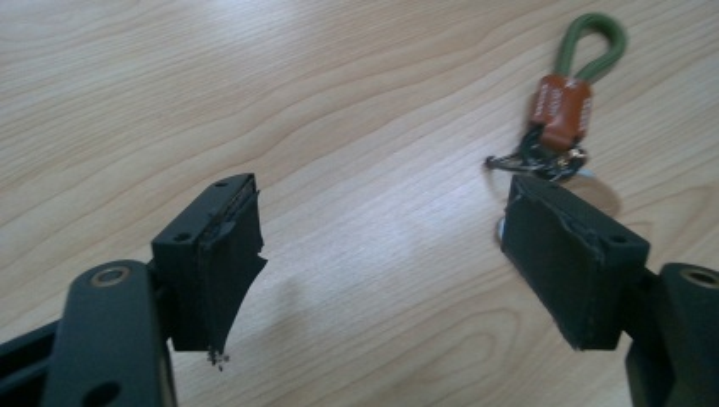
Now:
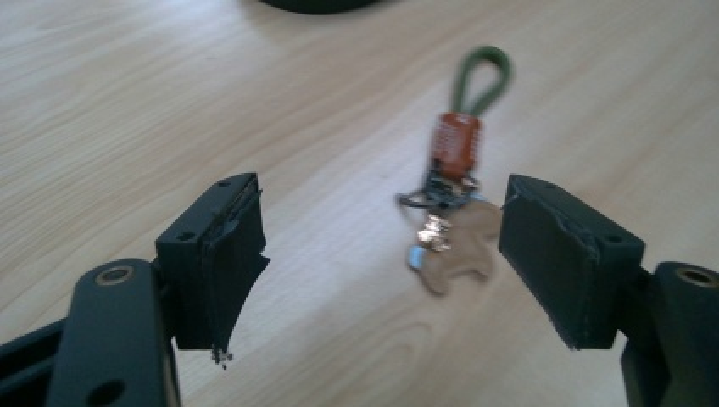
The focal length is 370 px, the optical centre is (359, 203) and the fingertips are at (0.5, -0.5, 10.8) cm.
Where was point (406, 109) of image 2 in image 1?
[503, 67]
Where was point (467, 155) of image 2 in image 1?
[575, 122]
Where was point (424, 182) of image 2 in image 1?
[521, 147]
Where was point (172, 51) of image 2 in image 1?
out of view
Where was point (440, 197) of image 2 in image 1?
[538, 165]
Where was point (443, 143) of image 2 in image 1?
[547, 107]
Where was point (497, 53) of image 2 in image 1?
[610, 24]
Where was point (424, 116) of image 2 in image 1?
[525, 77]
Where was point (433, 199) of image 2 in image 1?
[530, 166]
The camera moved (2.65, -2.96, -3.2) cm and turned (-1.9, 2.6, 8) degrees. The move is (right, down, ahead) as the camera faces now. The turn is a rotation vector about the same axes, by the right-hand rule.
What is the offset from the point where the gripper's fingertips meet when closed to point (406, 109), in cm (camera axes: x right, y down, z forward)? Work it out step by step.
In image 1: (503, 67)
Lens distortion: small
Without the rotation = (503, 67) rotated by (1.9, -2.6, -8) degrees = (465, 38)
Shift in y = 38 − 109 = -71 px
Pixels from centre = 38 − 203 = -165 px
Depth = (focal length × move down − pixels from centre × move ahead) ÷ shift = (370 × (-2.96) − (-165) × (-3.2)) ÷ (-71) = (-1095.2 − 528) ÷ (-71) = -1623.2 ÷ (-71) = 22.9 cm
Right of the camera = (x − centre x) × depth ÷ focal length = (406 − 359) × 22.9 ÷ 370 = 2.9 cm
Down from the camera = (y − centre y) × depth ÷ focal length = (109 − 203) × 22.9 ÷ 370 = -5.8 cm
Offset = (right, down, depth) − fingertips = (2.9, -5.8, 22.9) − (0.5, -0.5, 10.8) = (2.4, -5.3, 12.1) cm
Is that point where the fingertips would close? no
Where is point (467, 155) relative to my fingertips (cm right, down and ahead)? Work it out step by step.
In image 1: (575, 122)
Lens distortion: small
Without the rotation = (575, 122) rotated by (1.9, -2.6, -8) degrees = (541, 83)
Shift in x = 541 − 467 = 74 px
Pixels from centre = 541 − 359 = 182 px
Depth = (focal length × move right − pixels from centre × move ahead) ÷ shift = (370 × 2.65 − 182 × (-3.2)) ÷ 74 = (980.5 − (-582.4)) ÷ 74 = 1562.9 ÷ 74 = 21.1 cm
Right of the camera = (x − centre x) × depth ÷ focal length = (467 − 359) × 21.1 ÷ 370 = 6.2 cm
Down from the camera = (y − centre y) × depth ÷ focal length = (155 − 203) × 21.1 ÷ 370 = -2.7 cm
Offset = (right, down, depth) − fingertips = (6.2, -2.7, 21.1) − (0.5, -0.5, 10.8) = (5.7, -2.2, 10.3) cm
Is that point where the fingertips would close? no
